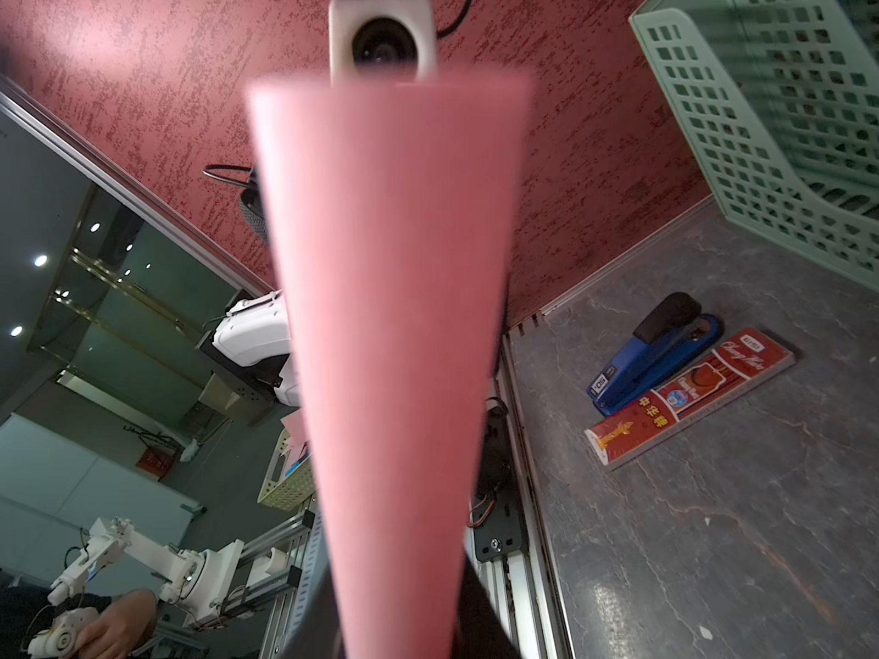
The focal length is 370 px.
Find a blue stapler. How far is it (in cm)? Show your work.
Pixel: (676, 333)
Opposite edges: (633, 336), (668, 375)
Span in pixels = √((668 − 633)² + (375 − 336)²) = 52 px
Physical span ≈ 5.7 cm
Depth = focal length × physical span / span in pixels = 370 × 5.7 / 52 = 40.6 cm
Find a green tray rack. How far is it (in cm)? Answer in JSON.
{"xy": [804, 131], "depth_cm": 40.0}
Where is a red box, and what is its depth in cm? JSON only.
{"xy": [749, 358], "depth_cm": 36.1}
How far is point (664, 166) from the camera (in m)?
0.567
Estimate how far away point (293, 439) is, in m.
0.832
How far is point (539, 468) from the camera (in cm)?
48.2
